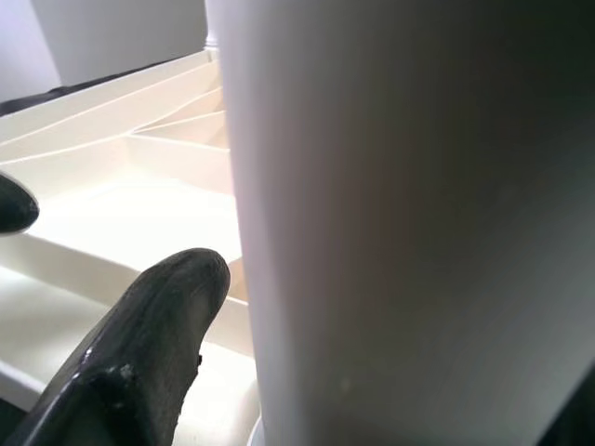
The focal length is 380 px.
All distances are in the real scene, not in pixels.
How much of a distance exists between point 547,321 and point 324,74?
0.049 m

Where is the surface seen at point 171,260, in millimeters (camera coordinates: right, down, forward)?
(-28, 9, 82)

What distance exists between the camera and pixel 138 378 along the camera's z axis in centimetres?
5.9

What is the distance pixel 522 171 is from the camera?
0.043 meters

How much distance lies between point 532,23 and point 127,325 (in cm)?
6.7

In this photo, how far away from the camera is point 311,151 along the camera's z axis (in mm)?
58

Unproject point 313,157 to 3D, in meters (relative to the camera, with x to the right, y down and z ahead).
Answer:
(0.002, -0.009, 0.058)

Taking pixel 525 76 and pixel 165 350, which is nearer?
pixel 525 76

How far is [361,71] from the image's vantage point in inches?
1.77

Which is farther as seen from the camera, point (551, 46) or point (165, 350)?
point (165, 350)

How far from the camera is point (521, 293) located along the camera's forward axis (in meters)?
0.052

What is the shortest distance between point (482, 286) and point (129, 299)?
5.8 cm

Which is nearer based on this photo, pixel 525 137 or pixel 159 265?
pixel 525 137

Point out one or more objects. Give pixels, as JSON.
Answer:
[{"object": "leg", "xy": [400, 231]}]

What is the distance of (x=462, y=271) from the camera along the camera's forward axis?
0.051 meters

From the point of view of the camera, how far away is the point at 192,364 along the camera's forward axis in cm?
7.5

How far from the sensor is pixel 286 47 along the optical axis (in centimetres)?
5.7
